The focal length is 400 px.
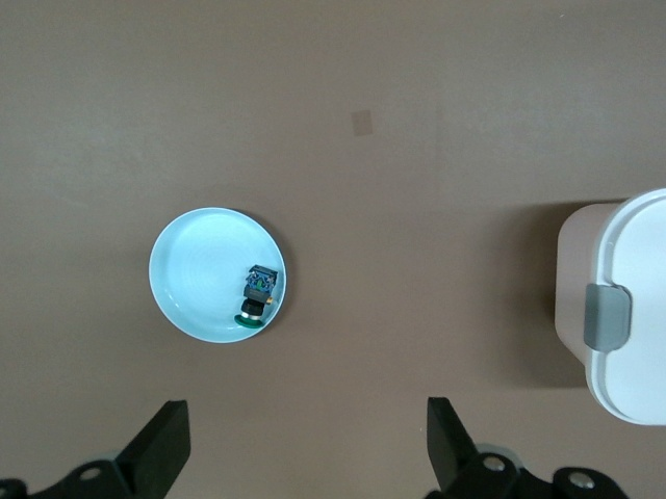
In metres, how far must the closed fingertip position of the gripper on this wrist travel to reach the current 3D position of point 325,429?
0.47

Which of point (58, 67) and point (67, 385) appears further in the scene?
point (67, 385)

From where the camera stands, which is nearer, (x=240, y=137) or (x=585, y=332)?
(x=585, y=332)

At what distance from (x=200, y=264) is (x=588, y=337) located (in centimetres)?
46.6

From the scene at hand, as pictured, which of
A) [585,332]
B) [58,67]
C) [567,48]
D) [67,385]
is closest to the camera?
[585,332]

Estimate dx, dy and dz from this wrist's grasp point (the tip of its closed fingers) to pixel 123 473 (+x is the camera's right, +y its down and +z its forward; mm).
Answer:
(-47, -3, -56)

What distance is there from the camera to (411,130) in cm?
50.4

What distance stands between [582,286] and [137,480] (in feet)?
1.43

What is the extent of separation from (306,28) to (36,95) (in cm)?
36.1

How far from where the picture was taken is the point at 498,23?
476 millimetres

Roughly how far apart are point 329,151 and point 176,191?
210mm

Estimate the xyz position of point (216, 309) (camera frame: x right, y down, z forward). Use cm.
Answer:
(-16.5, 7.6, 55.8)

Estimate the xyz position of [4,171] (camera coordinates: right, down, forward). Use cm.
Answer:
(-44.9, -11.3, 54.1)

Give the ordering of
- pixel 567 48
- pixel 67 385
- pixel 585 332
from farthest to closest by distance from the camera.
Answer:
pixel 67 385 > pixel 567 48 > pixel 585 332

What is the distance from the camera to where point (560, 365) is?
0.55 metres

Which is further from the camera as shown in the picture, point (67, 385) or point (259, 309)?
point (67, 385)

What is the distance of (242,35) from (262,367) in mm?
439

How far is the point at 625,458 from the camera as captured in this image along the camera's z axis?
22.40 inches

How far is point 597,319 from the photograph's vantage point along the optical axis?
38.2 cm

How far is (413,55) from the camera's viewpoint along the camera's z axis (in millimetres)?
488

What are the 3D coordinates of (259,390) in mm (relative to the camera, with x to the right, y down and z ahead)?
(-111, 197, 581)

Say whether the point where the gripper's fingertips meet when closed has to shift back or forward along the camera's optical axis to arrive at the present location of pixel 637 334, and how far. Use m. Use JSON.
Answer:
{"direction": "forward", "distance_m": 0.216}

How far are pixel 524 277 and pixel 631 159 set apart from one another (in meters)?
0.19

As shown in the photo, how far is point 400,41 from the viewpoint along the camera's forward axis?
19.12 inches

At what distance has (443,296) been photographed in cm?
54.1

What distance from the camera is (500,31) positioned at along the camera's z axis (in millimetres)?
478

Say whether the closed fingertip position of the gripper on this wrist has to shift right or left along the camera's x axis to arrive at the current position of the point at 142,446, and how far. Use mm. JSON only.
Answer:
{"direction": "left", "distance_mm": 46}
